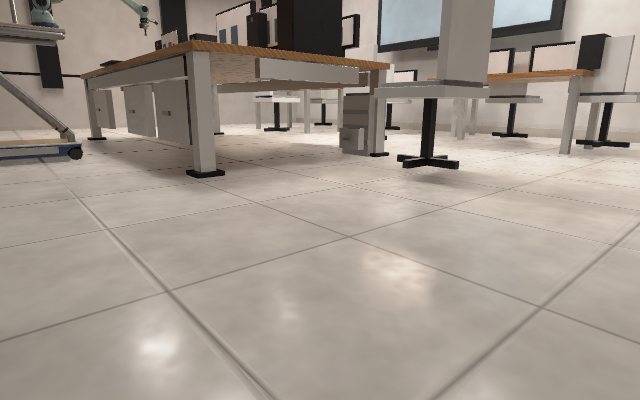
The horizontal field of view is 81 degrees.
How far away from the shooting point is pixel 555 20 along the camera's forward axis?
16.502 ft

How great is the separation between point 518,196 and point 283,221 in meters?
1.205

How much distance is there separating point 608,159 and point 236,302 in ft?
11.878

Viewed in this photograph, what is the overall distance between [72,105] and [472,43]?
717.5 centimetres

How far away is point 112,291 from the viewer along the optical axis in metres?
0.889

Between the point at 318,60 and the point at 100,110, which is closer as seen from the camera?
the point at 318,60

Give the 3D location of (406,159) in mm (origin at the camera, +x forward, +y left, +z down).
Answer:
(2339, -537, -251)

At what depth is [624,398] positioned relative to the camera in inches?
22.51

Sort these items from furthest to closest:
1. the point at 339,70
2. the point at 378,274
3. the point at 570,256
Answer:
the point at 339,70 > the point at 570,256 > the point at 378,274

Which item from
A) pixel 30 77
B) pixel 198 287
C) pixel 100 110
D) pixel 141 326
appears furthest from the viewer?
pixel 30 77

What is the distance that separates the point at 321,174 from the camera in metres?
2.433

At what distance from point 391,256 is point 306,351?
0.502m

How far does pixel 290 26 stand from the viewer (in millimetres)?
2572

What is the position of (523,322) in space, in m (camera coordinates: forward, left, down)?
(0.772, -0.417, 0.251)

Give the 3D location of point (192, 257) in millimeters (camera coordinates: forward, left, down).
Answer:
(1091, 369, 166)

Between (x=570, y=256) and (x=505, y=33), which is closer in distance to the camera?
(x=570, y=256)

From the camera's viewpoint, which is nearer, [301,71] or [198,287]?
[198,287]

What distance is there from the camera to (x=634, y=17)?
4.673m

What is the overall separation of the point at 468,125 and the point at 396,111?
1.613 meters

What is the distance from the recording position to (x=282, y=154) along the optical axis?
3424 mm

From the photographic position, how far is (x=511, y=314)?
2.630 ft

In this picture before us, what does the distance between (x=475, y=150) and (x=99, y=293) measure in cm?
370.0

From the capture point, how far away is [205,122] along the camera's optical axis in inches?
89.19
